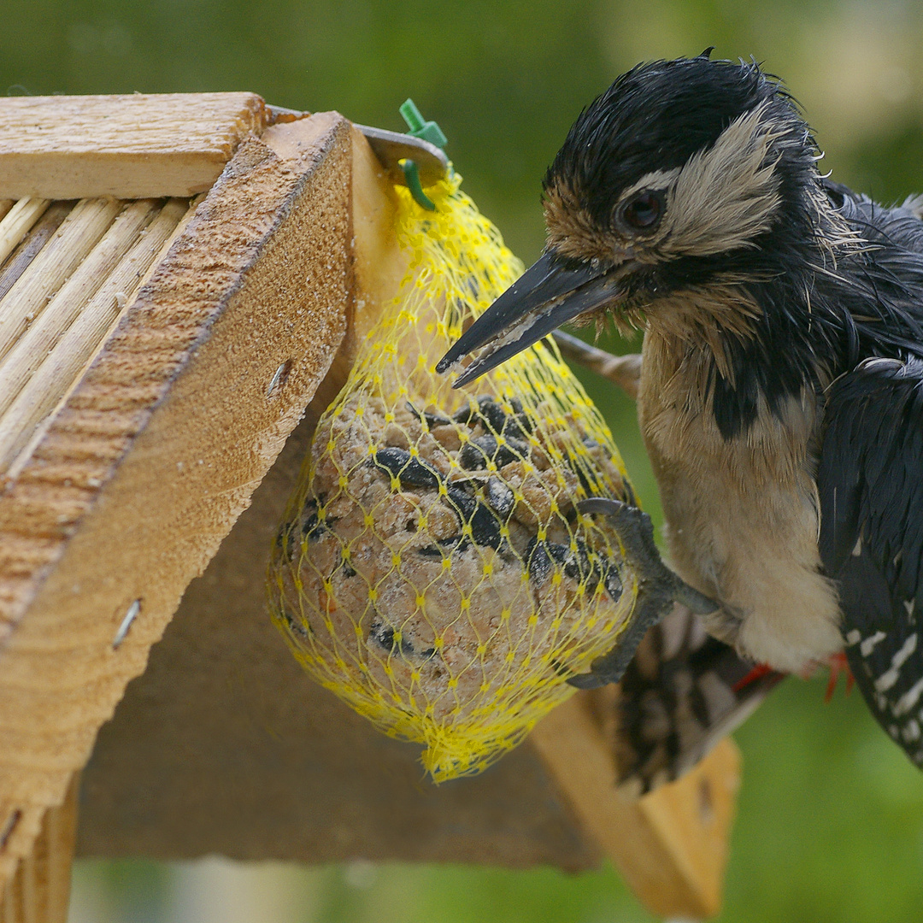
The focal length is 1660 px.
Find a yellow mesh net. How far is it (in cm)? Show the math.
Location: (453, 518)
Opposite edges: (449, 776), (453, 177)
Span in pixels = sqrt((453 - 449)^2 + (776 - 177)^2) = 599 px
Actual span ≈ 11.0 cm
Distance from the camera = focal length * actual span / span in pixels = 1660 * 11.0 / 599 = 30.5 cm
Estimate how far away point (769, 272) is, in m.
0.334
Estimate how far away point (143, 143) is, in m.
0.284
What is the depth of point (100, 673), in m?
0.235
